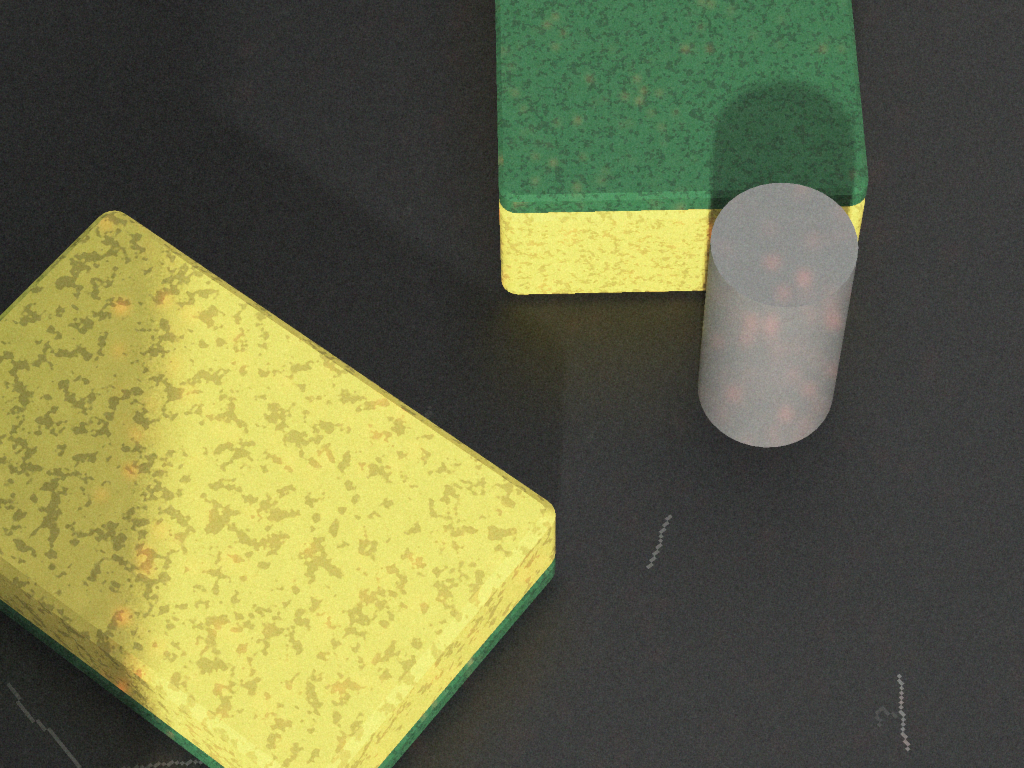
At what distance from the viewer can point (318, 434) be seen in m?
0.541

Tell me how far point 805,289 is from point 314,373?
0.314ft

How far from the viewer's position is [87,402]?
545 millimetres

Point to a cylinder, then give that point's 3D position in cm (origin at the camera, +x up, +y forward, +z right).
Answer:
(775, 313), at (1.3, 52.4, 4.8)

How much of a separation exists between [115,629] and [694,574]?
0.369 feet

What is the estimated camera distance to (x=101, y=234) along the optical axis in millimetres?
564

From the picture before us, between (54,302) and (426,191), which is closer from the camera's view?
(54,302)

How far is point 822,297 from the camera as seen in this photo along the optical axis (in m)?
0.522

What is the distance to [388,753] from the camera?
0.527 metres

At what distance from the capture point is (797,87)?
565mm

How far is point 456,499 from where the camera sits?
21.02 inches

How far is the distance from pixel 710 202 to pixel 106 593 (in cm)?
13.8

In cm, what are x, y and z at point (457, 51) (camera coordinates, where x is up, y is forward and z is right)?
(7.1, 61.7, -1.2)

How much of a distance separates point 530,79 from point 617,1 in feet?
0.085

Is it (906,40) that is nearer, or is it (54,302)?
(54,302)

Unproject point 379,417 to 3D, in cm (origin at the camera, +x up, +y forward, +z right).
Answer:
(-0.6, 54.3, -2.5)

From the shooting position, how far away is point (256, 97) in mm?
611

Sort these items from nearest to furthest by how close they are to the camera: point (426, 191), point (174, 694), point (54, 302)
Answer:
1. point (174, 694)
2. point (54, 302)
3. point (426, 191)
